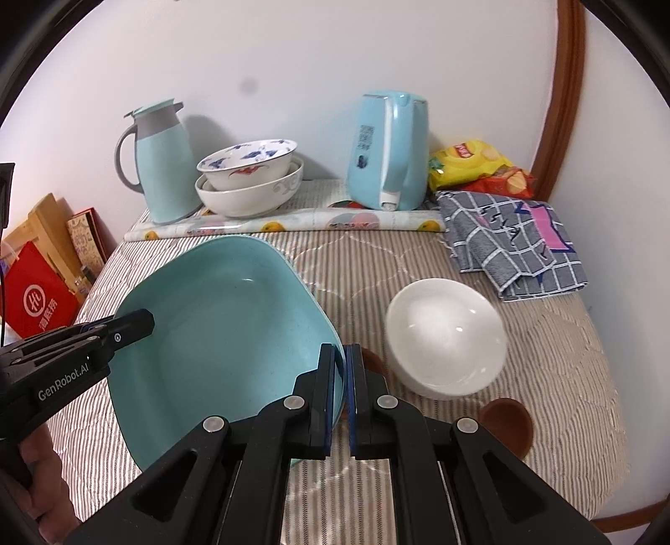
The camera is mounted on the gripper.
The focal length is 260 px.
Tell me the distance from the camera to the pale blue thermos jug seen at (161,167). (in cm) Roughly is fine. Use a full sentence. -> From the viewpoint of this photo, the pale blue thermos jug seen at (161,167) is 34 centimetres away.
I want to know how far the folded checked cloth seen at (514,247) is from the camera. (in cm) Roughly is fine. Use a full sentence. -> The scene depth at the folded checked cloth seen at (514,247) is 33 centimetres.
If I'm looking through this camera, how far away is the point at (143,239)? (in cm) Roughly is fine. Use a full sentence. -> The camera is separated from the point at (143,239) by 38 centimetres.
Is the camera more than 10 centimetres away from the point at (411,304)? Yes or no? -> Yes.
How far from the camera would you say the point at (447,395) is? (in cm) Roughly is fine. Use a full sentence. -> The scene depth at the point at (447,395) is 18 centimetres.
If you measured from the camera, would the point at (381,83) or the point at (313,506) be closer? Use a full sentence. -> Between the point at (313,506) and the point at (381,83), the nearer to the camera turns out to be the point at (313,506).
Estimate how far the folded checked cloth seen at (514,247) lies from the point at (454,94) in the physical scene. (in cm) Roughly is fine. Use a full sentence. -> A straight line from the point at (454,94) to the folded checked cloth seen at (514,247) would be 34 centimetres long.
